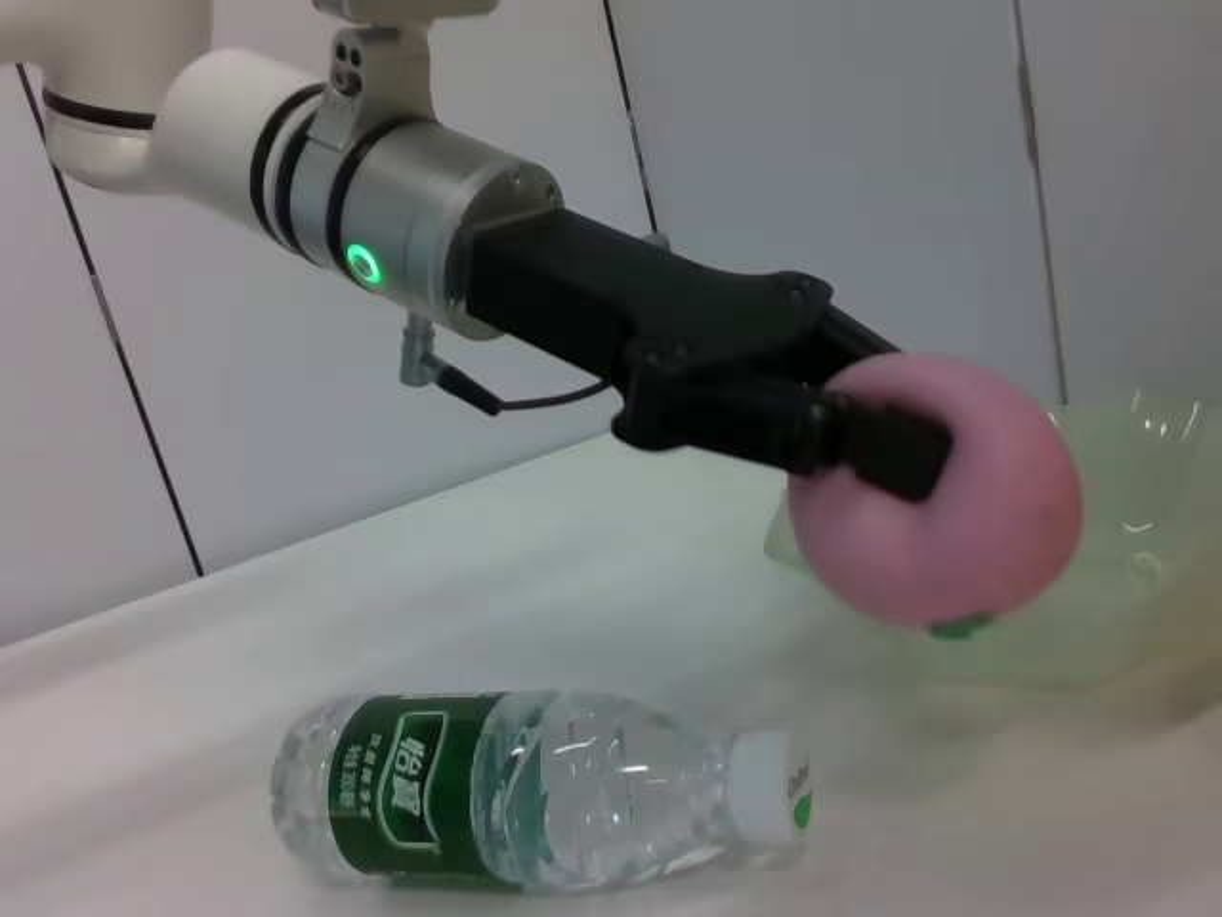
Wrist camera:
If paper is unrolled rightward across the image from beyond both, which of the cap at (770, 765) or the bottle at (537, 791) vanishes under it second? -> the cap
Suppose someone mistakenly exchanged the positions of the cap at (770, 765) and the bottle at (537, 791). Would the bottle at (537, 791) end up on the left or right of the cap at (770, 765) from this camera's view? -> right
